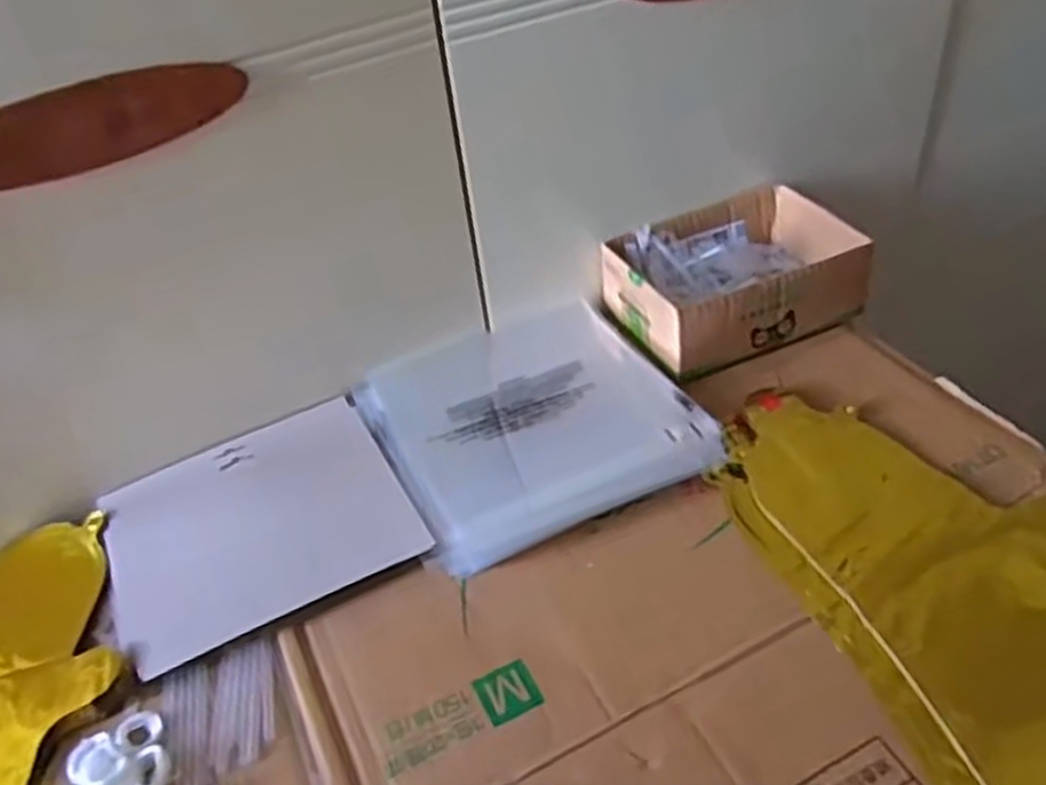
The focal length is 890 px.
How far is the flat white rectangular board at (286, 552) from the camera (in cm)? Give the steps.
Edge pixels: (109, 601), (392, 469)
Physical size ≈ 21.9 cm
Size in pixels = √((392 − 109)² + (601 − 469)²) = 312 px
Distance from the camera = focal length × physical size ÷ size in pixels = 890 × 21.9 ÷ 312 = 62.5 cm
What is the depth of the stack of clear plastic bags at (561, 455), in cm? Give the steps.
Edge pixels: (436, 552), (720, 427)
Physical size ≈ 23.4 cm
Size in pixels = √((720 − 436)² + (552 − 427)²) = 310 px
Distance from the camera = focal length × physical size ÷ size in pixels = 890 × 23.4 ÷ 310 = 67.2 cm
